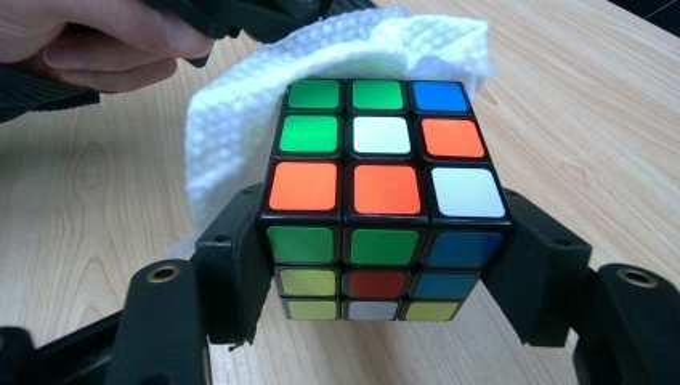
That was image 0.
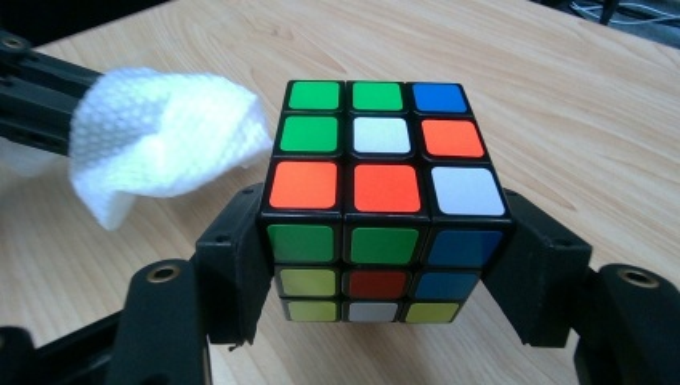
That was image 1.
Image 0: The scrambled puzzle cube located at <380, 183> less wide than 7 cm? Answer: Yes.
